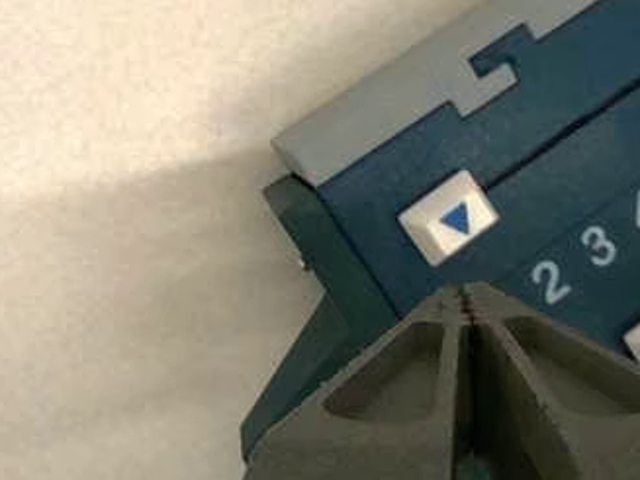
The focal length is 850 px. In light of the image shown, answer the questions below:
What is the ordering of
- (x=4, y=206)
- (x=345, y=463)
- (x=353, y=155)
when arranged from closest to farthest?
(x=345, y=463), (x=353, y=155), (x=4, y=206)

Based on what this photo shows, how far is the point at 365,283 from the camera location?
195 mm

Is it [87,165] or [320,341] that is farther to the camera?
[87,165]

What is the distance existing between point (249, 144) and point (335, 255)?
92 millimetres

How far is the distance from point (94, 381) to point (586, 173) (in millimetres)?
168

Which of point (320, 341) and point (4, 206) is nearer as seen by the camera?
point (320, 341)

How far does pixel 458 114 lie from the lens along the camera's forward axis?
0.632 feet

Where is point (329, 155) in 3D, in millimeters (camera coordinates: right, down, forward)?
(3, -19, 191)

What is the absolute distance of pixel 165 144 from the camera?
0.273m

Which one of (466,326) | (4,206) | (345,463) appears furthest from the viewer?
(4,206)

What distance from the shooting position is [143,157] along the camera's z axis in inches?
10.73

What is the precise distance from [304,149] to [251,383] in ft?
0.385

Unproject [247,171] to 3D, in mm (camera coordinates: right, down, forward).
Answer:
(-23, -22, 277)

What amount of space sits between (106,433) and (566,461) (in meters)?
0.227

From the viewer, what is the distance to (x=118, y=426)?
28.4 cm

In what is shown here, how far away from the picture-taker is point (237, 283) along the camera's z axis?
0.923ft

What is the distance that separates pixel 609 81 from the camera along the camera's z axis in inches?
7.72

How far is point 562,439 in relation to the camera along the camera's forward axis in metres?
0.082

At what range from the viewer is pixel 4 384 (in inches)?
10.93

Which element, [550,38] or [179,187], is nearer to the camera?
[550,38]

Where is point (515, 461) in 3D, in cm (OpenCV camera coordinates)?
(2.6, 2.9, 11.1)

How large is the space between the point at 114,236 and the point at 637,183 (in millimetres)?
160

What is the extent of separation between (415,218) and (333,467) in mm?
114
